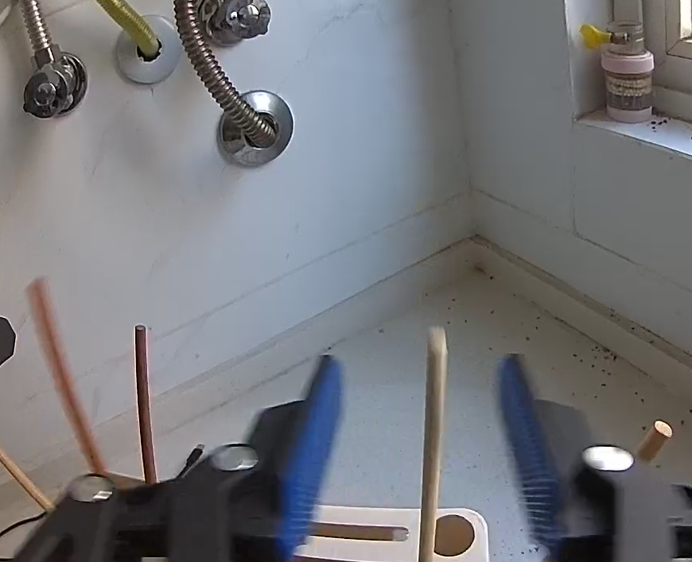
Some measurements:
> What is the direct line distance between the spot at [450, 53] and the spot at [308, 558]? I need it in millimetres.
I'd say 449 millimetres.
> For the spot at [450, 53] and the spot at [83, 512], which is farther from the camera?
Looks like the spot at [450, 53].
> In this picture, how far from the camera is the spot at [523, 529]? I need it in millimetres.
308 millimetres or so.
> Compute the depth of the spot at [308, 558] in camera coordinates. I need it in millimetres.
Around 172 millimetres.
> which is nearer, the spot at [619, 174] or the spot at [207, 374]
Should be the spot at [619, 174].
